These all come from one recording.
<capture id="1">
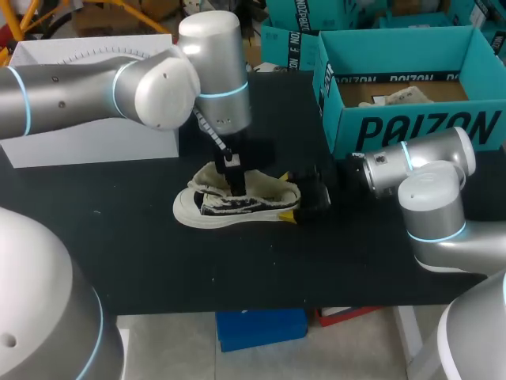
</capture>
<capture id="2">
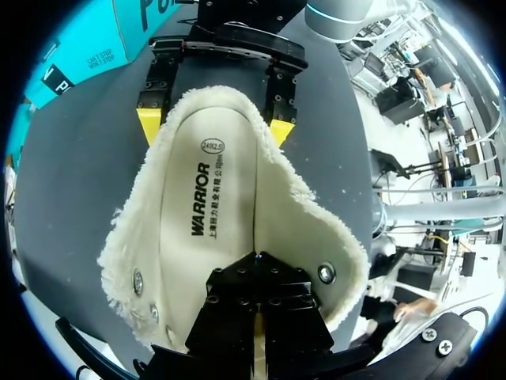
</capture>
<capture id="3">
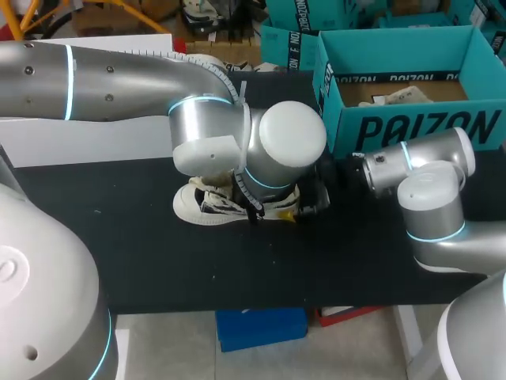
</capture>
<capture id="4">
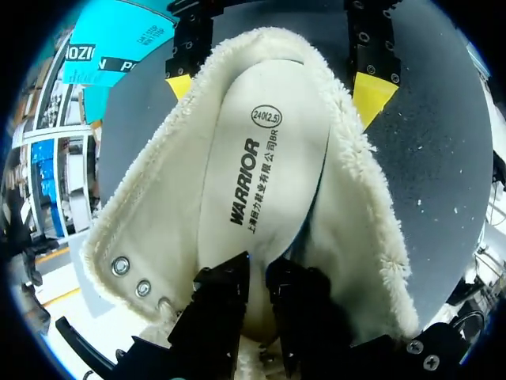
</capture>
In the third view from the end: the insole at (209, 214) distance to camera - 4 in
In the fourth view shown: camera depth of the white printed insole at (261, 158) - 3 in
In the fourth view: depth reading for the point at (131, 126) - 7 in
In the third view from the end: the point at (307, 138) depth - 7 in
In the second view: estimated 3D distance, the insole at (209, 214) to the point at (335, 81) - 11 in
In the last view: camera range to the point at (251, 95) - 3 in
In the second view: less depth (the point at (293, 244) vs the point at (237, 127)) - the point at (293, 244)
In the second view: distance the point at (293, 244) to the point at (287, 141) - 4 in
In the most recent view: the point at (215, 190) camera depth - 4 in
